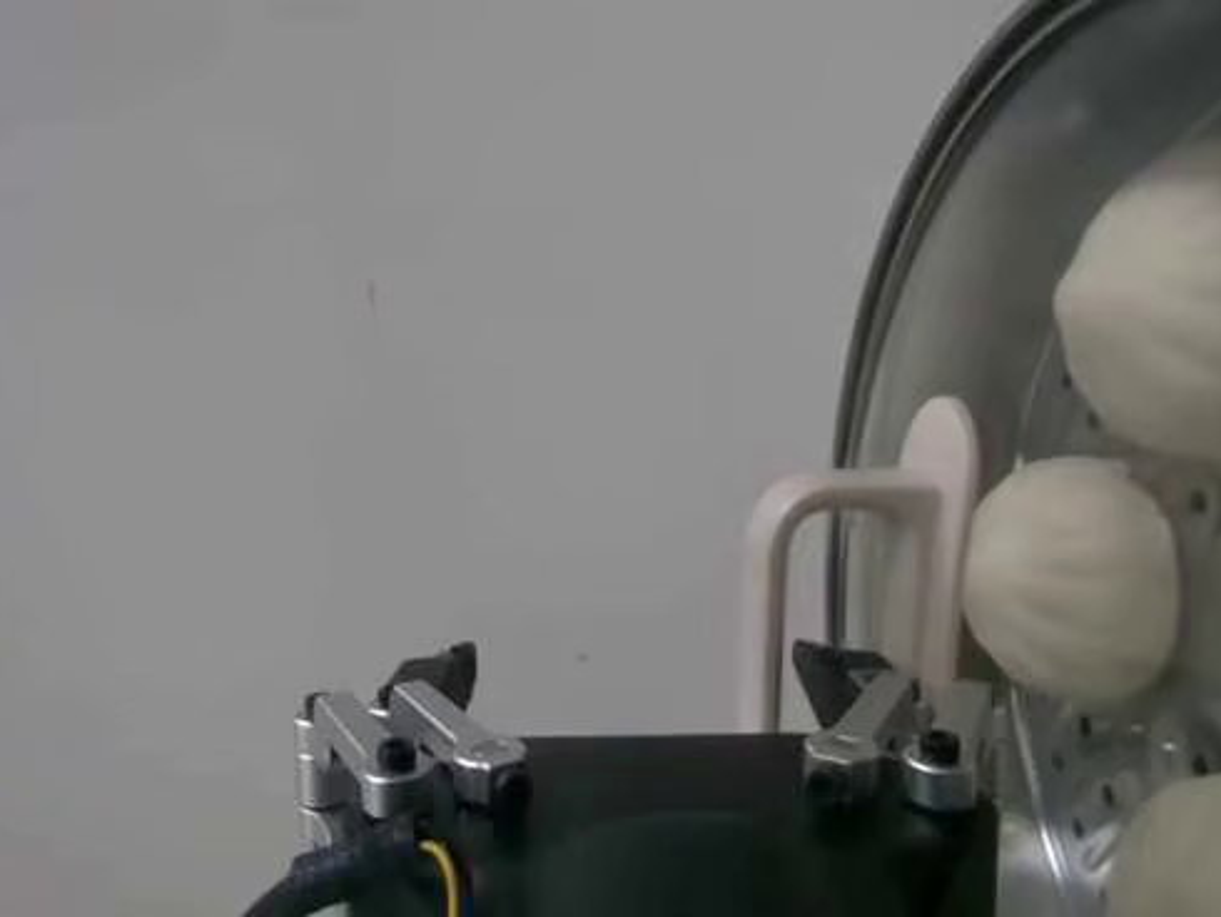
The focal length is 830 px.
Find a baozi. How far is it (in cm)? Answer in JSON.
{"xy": [1067, 581], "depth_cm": 23.9}
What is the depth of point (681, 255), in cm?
51.2
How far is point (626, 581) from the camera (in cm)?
51.1
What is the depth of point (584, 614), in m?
0.51
